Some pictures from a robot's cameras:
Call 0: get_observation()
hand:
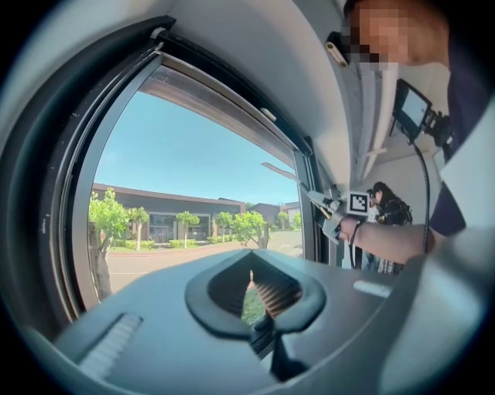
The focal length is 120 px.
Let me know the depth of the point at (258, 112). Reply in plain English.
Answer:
The depth of the point at (258, 112) is 13.1 in.
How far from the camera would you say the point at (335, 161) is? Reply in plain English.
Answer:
By my estimate, the point at (335, 161) is 36.8 in from the camera.
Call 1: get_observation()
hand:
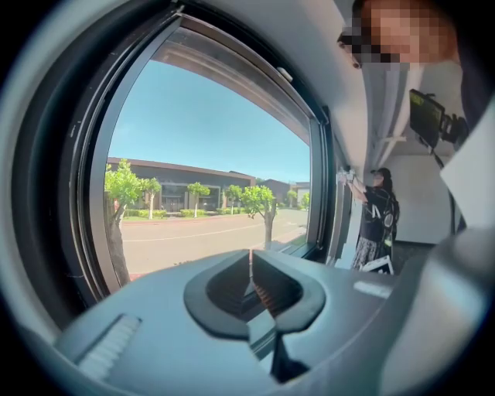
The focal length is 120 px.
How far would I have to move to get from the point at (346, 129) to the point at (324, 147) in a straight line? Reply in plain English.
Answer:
The vector from the point at (346, 129) to the point at (324, 147) has a length of 17.1 in.
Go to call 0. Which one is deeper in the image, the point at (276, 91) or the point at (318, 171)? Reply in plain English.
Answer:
Of the point at (318, 171) and the point at (276, 91), the more remote from the camera is the point at (318, 171).
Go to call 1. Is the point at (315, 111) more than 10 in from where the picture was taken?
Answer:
Yes
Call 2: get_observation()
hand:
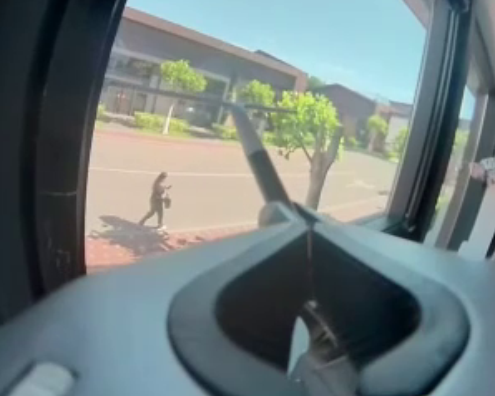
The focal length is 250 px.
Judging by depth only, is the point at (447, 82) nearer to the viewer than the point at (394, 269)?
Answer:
No
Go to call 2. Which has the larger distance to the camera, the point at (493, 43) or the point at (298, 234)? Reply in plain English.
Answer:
Of the point at (493, 43) and the point at (298, 234), the one sitting further away is the point at (493, 43).
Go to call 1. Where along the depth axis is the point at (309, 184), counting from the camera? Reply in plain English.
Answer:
The camera is separated from the point at (309, 184) by 23.9 in.
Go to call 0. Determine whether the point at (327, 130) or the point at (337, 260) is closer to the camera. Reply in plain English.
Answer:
The point at (327, 130) and the point at (337, 260) differ in depth, and the closer of them is the point at (327, 130).
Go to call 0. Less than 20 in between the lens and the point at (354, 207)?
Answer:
Yes
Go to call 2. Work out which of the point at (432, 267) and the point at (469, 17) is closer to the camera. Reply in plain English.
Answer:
Between the point at (469, 17) and the point at (432, 267), the nearer to the camera turns out to be the point at (432, 267).
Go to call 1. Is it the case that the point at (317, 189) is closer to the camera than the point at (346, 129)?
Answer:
Yes
